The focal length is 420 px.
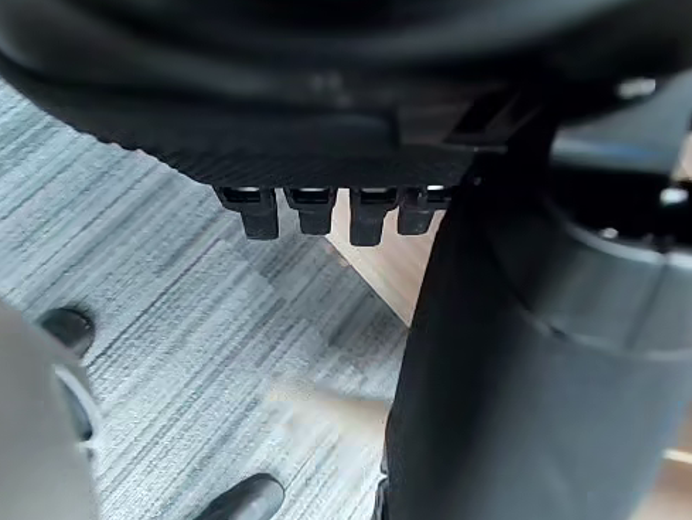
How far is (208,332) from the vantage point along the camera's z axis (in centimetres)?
56.9

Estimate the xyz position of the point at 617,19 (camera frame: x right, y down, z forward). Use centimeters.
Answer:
(2.6, -2.3, 4.4)

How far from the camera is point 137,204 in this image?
554 millimetres

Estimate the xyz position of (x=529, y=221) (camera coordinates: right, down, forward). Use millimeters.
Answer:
(20, -4, 46)

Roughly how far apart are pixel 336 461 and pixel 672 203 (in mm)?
656

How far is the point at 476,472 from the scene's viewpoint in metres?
0.053

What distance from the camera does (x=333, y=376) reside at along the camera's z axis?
0.637m

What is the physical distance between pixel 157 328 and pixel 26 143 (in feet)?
0.867

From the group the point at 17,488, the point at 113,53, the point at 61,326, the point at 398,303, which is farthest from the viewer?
the point at 398,303

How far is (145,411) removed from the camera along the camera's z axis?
0.521 m

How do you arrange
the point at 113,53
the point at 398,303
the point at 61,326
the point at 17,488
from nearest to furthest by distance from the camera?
the point at 113,53 → the point at 17,488 → the point at 61,326 → the point at 398,303

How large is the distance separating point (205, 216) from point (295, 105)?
1.873ft

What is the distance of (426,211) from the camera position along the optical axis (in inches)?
5.14

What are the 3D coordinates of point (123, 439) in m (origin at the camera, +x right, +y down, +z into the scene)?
(-0.282, 0.227, 0.505)

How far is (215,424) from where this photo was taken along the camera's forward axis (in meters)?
0.555

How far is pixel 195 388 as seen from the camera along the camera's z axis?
0.550 metres

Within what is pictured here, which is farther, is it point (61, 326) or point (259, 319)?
point (259, 319)

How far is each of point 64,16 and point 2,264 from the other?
575mm

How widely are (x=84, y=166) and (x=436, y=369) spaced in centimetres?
60.0

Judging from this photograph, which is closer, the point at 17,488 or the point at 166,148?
the point at 166,148

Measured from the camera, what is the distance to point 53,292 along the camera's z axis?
0.499m

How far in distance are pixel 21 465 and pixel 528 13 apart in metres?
0.176
